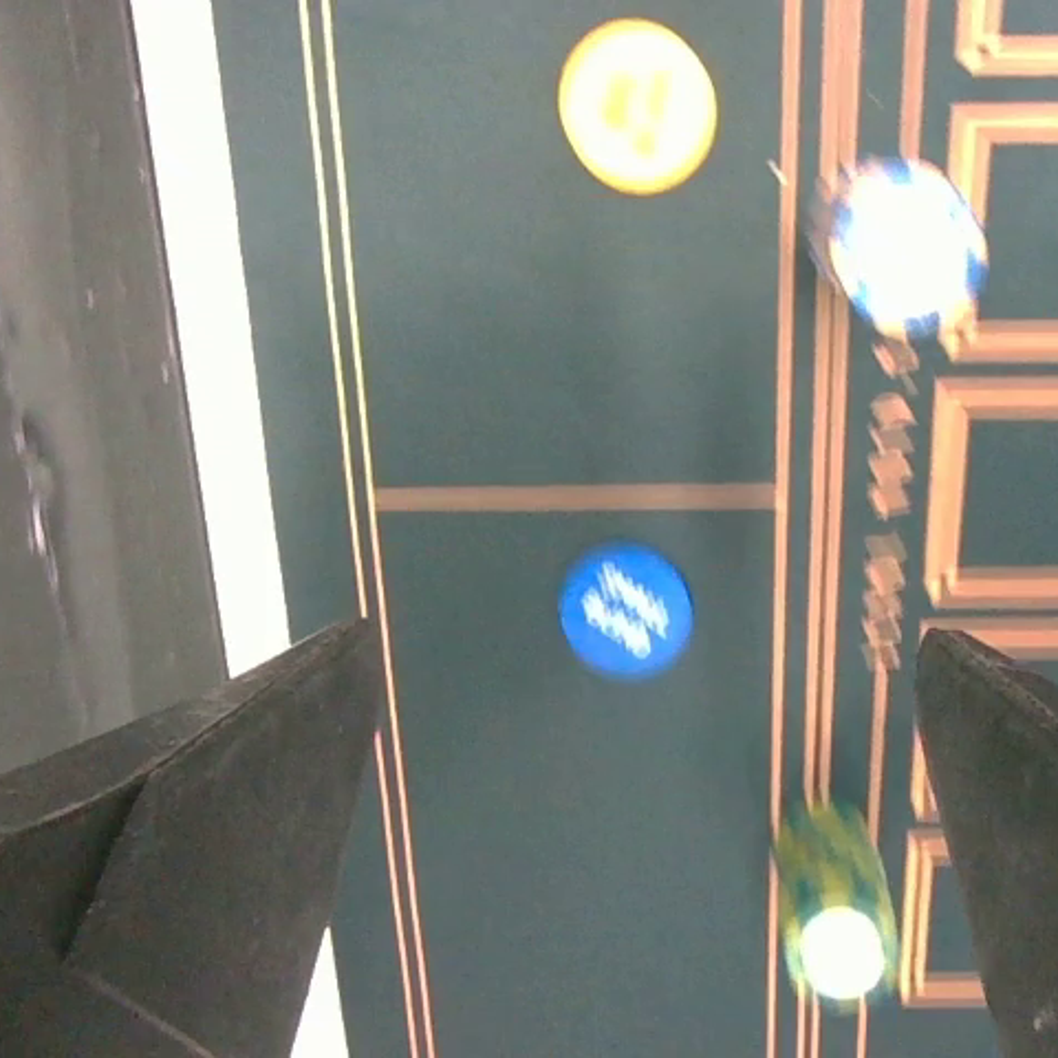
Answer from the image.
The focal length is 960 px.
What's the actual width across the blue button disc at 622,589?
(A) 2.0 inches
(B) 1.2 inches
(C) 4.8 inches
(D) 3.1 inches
A
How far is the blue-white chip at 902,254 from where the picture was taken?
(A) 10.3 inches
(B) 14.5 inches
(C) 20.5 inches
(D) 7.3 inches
A
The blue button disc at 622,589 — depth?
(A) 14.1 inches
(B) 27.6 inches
A
